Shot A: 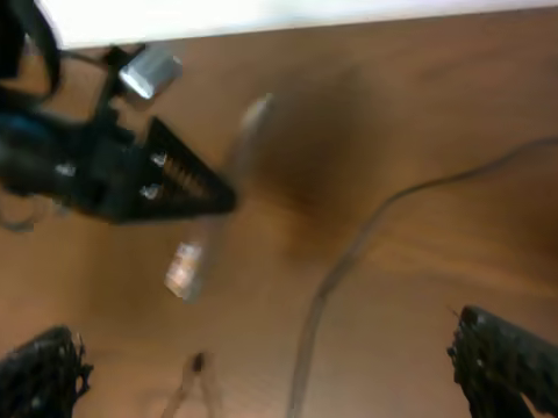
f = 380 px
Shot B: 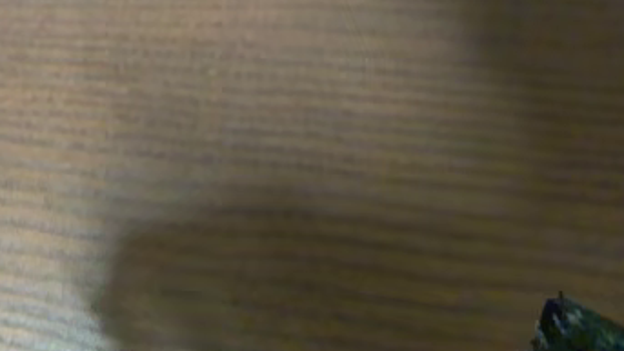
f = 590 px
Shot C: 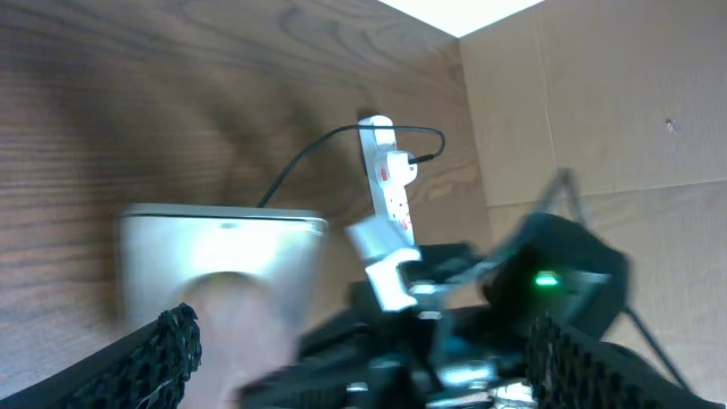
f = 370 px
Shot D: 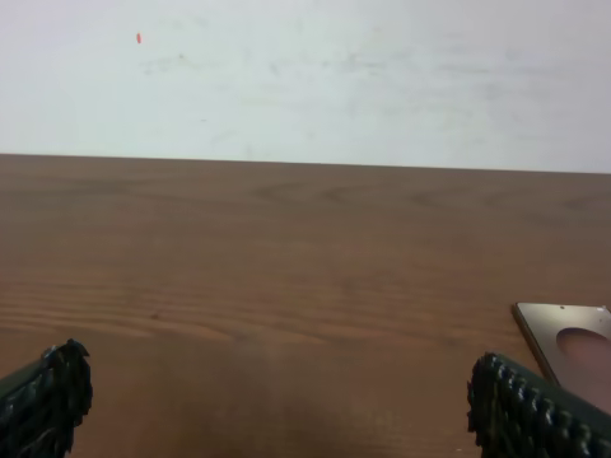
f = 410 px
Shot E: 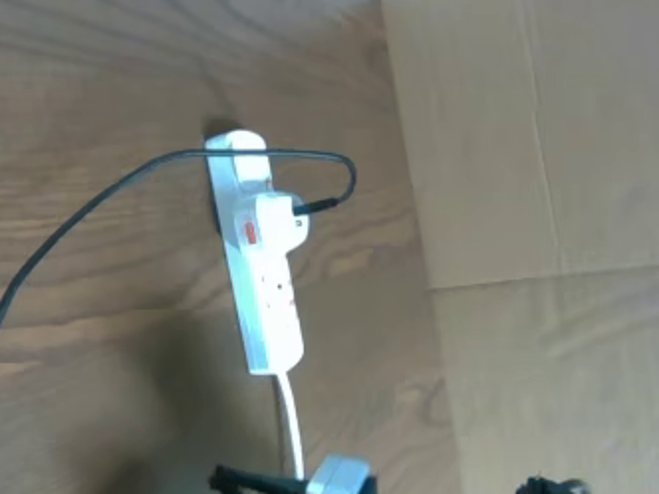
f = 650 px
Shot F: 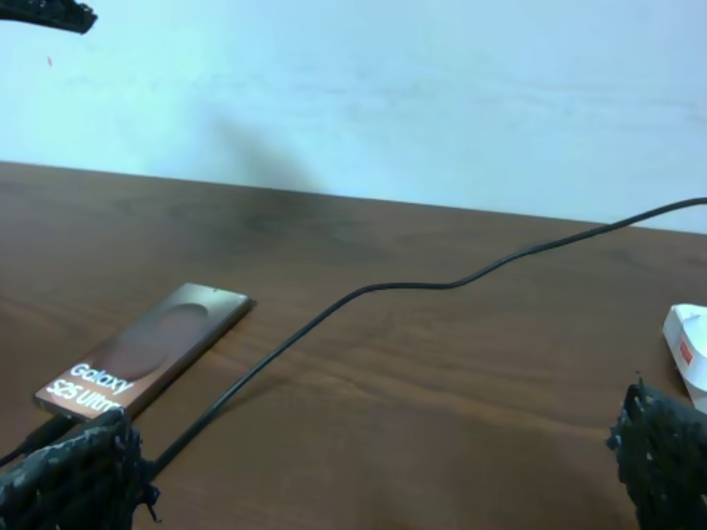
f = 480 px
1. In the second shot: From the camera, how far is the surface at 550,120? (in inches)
About 5.7 in.
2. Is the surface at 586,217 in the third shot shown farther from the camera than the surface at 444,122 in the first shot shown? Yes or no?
Yes.
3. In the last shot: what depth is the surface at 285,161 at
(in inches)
About 25.5 in.
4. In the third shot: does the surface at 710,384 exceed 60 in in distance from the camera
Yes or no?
No.
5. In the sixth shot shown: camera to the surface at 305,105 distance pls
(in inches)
About 23.6 in.
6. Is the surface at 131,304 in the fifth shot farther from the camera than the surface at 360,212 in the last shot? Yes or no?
No.
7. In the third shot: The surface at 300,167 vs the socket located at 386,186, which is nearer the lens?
The surface at 300,167.
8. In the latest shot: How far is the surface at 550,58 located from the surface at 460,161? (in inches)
About 5.7 in.
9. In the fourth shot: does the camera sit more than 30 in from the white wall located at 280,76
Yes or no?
No.
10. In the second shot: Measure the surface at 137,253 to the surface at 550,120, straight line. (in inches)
About 4.0 in.
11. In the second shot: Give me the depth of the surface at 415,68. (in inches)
About 5.8 in.
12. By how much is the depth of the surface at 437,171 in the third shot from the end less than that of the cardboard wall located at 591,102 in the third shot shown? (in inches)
4.9 in.
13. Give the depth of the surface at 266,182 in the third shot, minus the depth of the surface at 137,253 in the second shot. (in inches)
10.5 in.
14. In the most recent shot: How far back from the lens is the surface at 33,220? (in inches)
About 23.9 in.
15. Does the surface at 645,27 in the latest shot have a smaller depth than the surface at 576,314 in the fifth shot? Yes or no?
Yes.
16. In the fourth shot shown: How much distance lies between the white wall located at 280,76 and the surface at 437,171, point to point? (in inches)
About 10.2 in.
